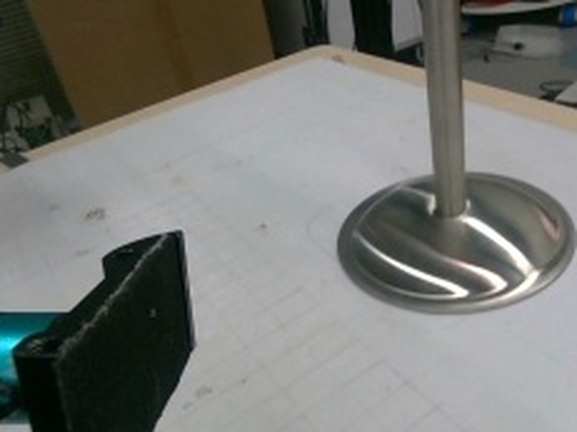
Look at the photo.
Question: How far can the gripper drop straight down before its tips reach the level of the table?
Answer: The tips are 13.7 cm up.

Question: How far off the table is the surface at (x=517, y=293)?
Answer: Its height is 0.0 cm.

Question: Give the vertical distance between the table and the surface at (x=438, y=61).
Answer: It's 11.4 cm up.

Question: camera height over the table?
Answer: The camera is at 20.8 cm.

